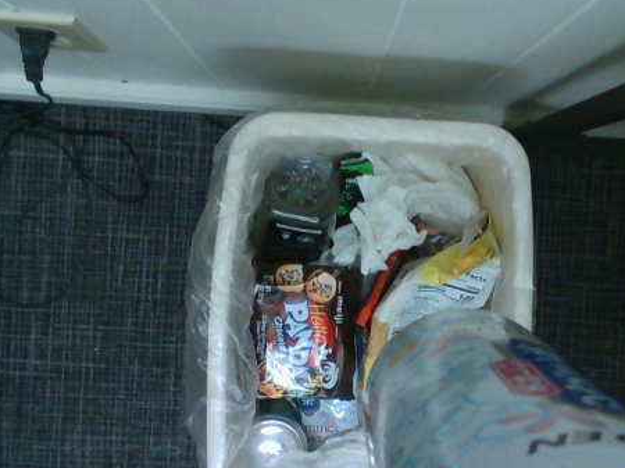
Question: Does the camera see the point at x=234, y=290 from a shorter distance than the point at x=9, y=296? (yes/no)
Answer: Yes.

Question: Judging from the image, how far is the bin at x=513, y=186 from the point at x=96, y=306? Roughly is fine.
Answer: Approximately 402 mm.

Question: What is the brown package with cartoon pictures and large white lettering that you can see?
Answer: It is a Meiji Hello Panda chocolate snack package.

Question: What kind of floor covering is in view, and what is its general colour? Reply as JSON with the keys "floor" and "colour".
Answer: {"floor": "carpet", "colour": "dark blue-grey"}

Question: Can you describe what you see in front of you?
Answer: I'm looking down into a white trash bin with a clear plastic liner, holding snack wrappers, crumpled white paper, a dark plastic container and a can. A clear item with printed lettering is close to me at the lower right. A black plug sits in a wall outlet at the upper left, with its cord lying on the floor.

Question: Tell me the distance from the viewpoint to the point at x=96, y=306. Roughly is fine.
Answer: Approximately 772 mm.

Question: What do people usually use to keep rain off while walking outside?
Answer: An umbrella

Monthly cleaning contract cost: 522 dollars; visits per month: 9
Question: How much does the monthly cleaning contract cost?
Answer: The monthly cleaning contract costs 522 dollars.

